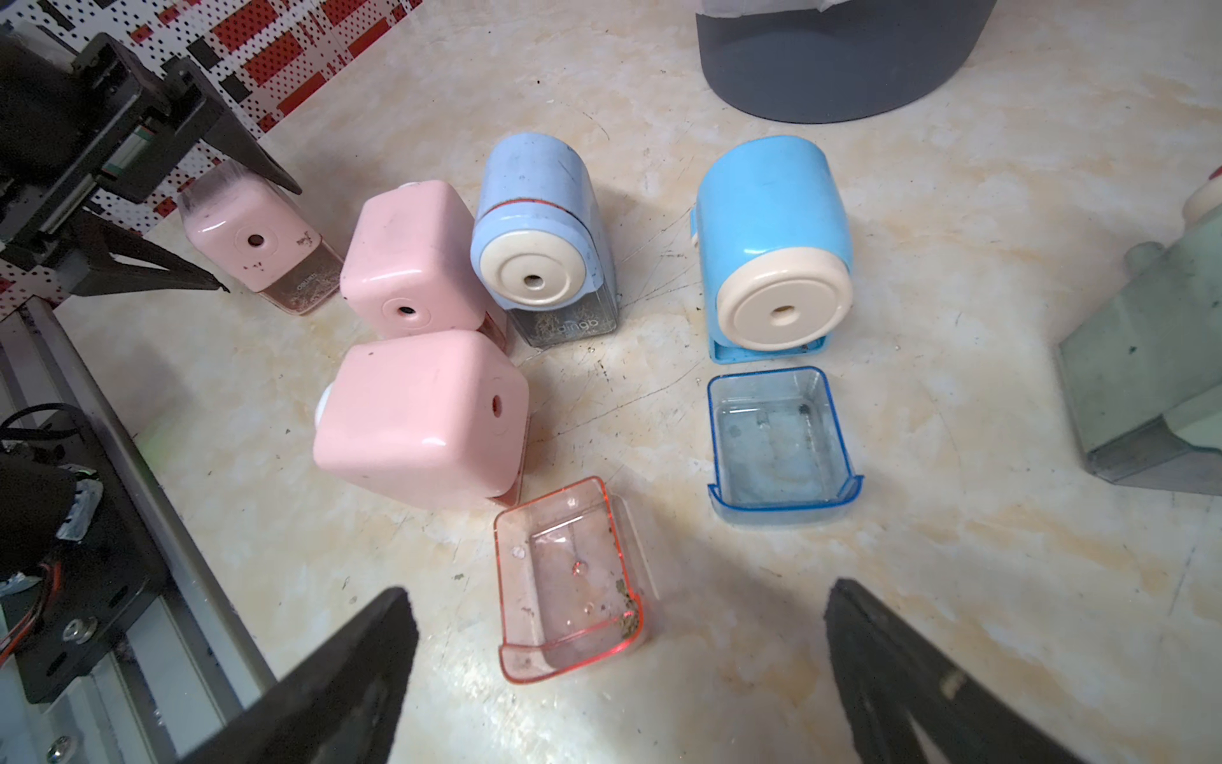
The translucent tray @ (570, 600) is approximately 6.0 cm in width.
